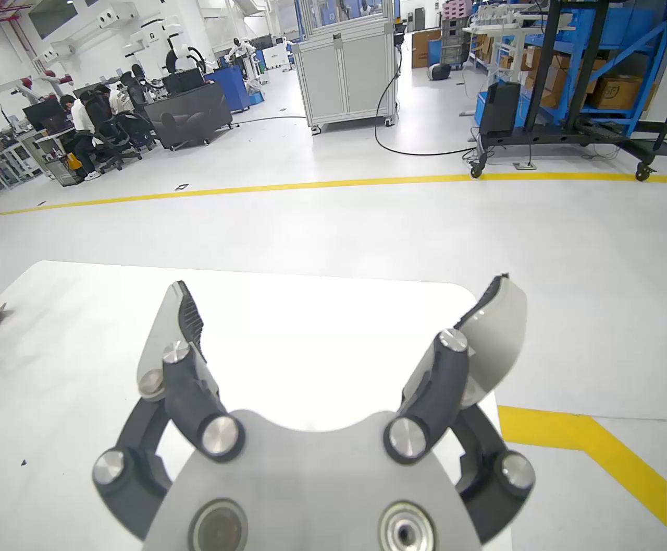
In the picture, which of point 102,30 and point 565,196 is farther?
point 102,30

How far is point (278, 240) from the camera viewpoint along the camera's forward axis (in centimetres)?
142.7

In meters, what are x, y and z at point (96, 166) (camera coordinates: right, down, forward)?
(-2.445, -1.025, 2.480)

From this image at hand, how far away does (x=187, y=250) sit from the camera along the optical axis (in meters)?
1.43

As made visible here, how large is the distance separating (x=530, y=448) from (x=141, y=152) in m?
3.96

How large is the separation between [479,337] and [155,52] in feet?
10.88

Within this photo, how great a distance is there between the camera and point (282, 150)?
8.032 feet

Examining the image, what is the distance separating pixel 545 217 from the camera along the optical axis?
1.22 metres

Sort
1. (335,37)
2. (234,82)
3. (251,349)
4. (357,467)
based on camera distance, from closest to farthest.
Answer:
1. (357,467)
2. (251,349)
3. (335,37)
4. (234,82)

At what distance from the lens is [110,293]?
1.455 ft

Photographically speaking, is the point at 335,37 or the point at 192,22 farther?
the point at 192,22

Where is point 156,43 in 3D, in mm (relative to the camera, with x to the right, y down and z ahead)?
(-1569, -2023, 2105)

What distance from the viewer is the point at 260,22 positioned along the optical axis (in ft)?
15.66

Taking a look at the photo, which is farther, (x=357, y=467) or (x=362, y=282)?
(x=362, y=282)

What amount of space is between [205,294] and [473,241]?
1.22 metres

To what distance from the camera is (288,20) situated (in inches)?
194.85

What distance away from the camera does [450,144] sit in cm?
201.4

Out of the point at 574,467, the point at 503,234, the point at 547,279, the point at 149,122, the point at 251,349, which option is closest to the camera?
the point at 251,349

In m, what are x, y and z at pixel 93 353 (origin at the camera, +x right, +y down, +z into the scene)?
(-0.355, 0.137, 0.354)

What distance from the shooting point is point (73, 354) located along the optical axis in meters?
0.36

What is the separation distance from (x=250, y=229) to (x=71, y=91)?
283.1 centimetres

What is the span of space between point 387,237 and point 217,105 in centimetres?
257.9

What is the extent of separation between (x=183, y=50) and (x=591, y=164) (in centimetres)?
349.3
